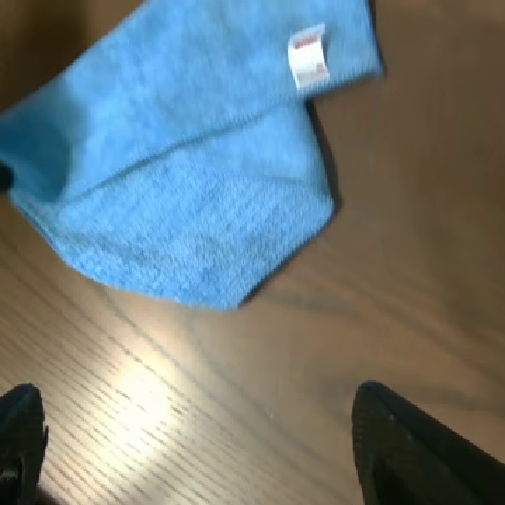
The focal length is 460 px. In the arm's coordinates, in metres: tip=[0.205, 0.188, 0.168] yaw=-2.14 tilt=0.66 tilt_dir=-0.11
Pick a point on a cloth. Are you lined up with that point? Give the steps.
Cloth: at (160, 152)
Going straight down, the gripper lands at: (294, 358)
Gap right in the picture ≈ -0.084 m
Gap up in the picture ≈ 0.131 m
Picture right, in the arm's axes = (cos(yaw), sin(yaw)) = (cos(-2.14), sin(-2.14)) = (-0.539, -0.842)
Picture up, in the arm's axes = (-sin(yaw), cos(yaw)) = (0.842, -0.539)
Move = gap right * picture right + gap up * picture up = -0.084 * (-0.539, -0.842) + 0.131 * (0.842, -0.539) = (0.156, 0.000) m
Goal = tip + move = (0.205, 0.188) + (0.156, 0.000) = (0.361, 0.188) m
Length of the move = sqrt(0.156^2 + 0.000^2) = 0.156 m
Lined up (within 0.02 m)? 0.156 >= 0.02, so no
